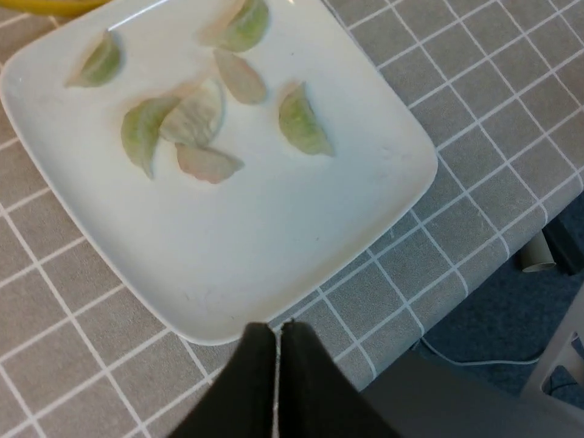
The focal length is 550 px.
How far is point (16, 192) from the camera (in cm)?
34.6
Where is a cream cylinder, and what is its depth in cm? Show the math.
Pixel: (536, 258)
Opposite edges: (519, 259), (549, 247)
Size in pixels = sqrt((549 - 519)^2 + (259 - 247)^2) = 32 px
True size ≈ 7.7 cm
Depth = focal length * true size / size in pixels = 550 * 7.7 / 32 = 132.3 cm
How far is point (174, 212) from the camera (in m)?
0.36
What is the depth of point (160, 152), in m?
0.37
